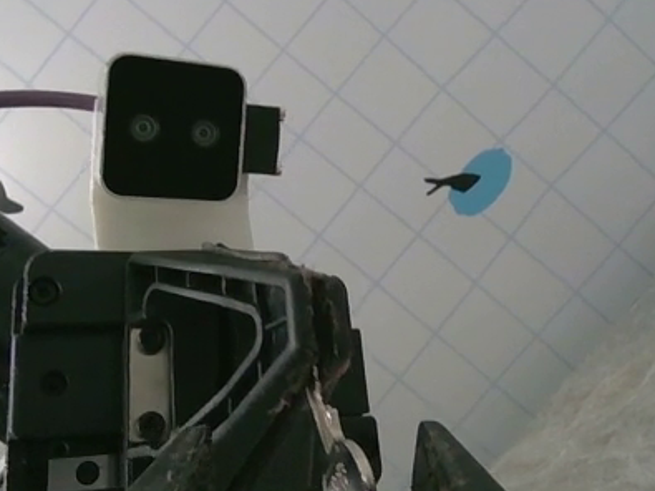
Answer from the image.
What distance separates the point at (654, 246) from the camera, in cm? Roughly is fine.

Approx. 75cm.

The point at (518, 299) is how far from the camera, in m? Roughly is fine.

Approx. 0.73m.

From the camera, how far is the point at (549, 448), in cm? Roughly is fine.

Approx. 64cm.

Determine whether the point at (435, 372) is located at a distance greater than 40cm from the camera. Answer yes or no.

Yes.

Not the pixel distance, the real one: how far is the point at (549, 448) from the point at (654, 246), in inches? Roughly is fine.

Approx. 11in.

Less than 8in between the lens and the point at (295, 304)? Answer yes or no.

Yes.

